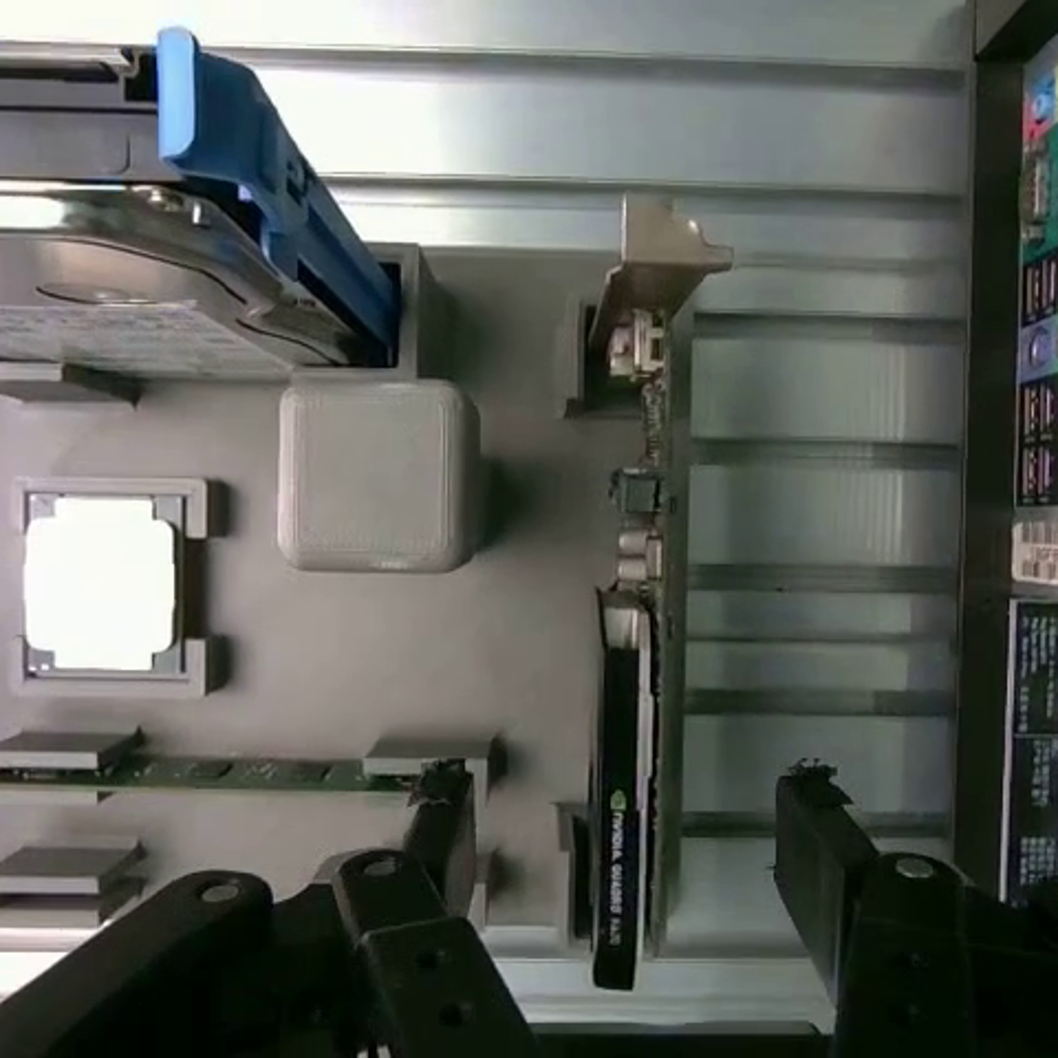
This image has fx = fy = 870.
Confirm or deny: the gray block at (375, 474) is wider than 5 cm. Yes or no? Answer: No
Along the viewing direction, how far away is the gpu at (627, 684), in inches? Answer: Around 7.6 in
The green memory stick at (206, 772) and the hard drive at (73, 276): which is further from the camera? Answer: The green memory stick
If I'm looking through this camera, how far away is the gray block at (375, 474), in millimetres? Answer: Around 128 mm
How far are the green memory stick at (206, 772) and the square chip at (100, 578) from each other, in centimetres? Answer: Around 6.4 cm
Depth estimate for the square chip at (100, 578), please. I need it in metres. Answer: Around 0.250 m
